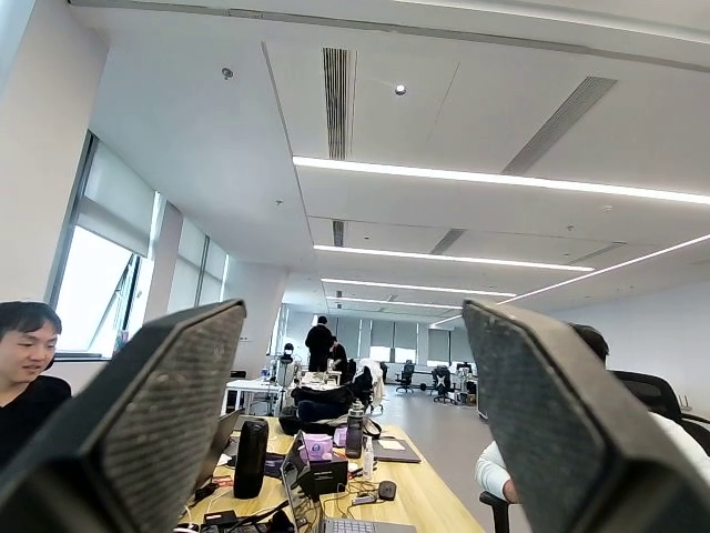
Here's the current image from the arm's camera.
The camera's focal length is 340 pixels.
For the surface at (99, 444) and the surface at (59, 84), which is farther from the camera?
the surface at (59, 84)
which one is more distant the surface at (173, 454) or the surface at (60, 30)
the surface at (60, 30)
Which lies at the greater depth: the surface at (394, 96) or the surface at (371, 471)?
the surface at (394, 96)
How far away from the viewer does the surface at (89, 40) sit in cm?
about 164 centimetres
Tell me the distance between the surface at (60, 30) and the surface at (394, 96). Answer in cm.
about 166 centimetres
